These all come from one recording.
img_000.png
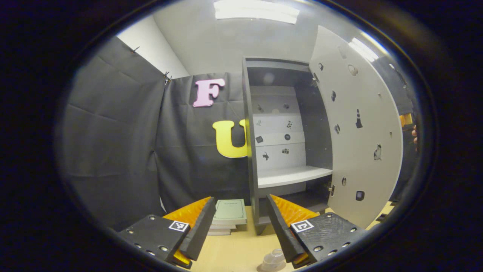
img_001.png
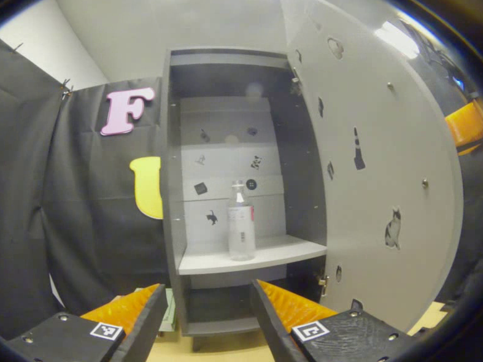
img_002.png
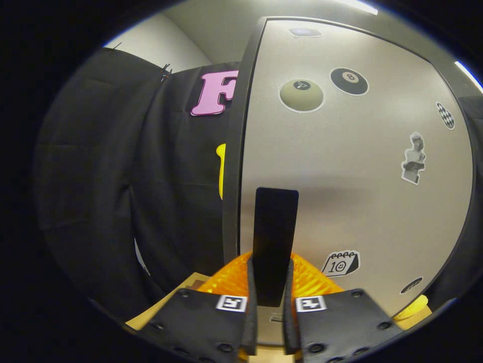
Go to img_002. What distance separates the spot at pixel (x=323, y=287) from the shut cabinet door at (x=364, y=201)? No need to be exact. 4 inches.
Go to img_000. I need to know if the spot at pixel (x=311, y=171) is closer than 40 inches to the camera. Yes.
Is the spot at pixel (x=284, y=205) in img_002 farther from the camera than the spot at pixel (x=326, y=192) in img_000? No.
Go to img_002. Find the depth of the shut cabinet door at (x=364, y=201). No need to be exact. 5 inches.
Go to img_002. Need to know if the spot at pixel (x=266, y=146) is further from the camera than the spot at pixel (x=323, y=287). Yes.
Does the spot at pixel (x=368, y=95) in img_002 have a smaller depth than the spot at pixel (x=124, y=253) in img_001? Yes.
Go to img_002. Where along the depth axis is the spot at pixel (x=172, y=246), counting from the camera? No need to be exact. 28 inches.
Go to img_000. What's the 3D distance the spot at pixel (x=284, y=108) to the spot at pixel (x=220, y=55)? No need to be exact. 83 inches.
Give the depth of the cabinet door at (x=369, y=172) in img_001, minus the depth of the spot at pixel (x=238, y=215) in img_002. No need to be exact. 6 inches.
